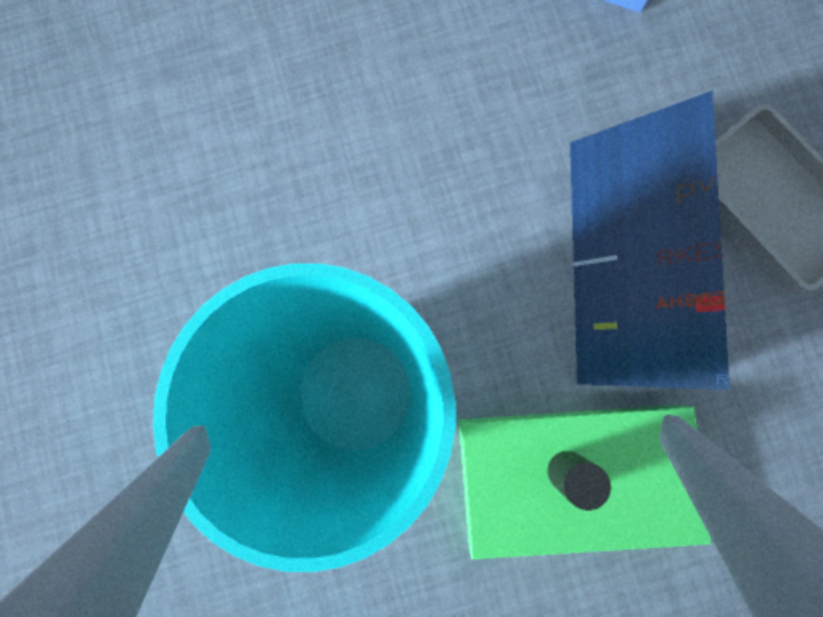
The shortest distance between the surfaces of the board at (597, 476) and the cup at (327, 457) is 16 mm.
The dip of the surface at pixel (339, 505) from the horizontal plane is 83 deg.
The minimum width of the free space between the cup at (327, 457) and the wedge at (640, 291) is 63 mm.
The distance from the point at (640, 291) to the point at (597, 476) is 69 mm.
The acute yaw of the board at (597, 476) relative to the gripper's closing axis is 3 deg.
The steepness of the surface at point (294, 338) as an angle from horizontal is 83 deg.
